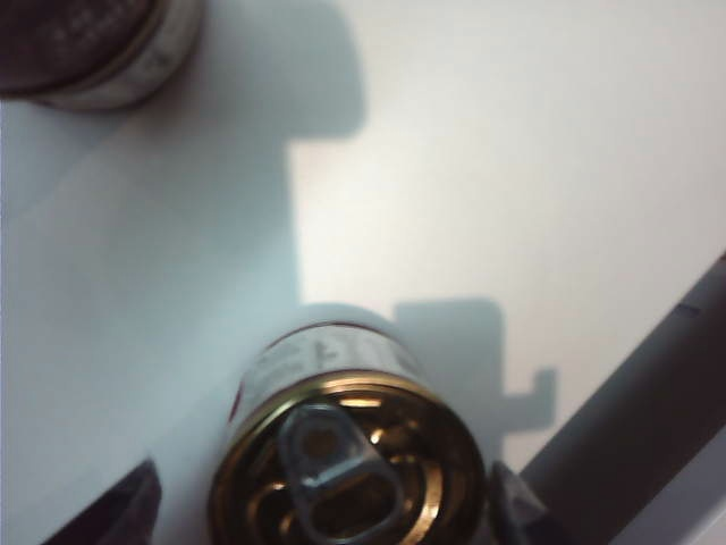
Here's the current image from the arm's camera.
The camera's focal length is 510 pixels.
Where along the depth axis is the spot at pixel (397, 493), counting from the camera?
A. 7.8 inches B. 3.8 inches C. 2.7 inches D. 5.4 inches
B.

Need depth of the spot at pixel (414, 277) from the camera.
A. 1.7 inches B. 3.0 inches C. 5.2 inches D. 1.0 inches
C.

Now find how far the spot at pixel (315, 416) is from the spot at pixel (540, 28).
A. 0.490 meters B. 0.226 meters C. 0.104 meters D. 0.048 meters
C.

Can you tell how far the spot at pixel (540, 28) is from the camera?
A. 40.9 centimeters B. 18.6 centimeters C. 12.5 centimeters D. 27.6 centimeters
C.

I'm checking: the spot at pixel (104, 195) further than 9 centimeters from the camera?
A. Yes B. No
A.

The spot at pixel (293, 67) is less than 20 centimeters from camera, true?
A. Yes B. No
A.

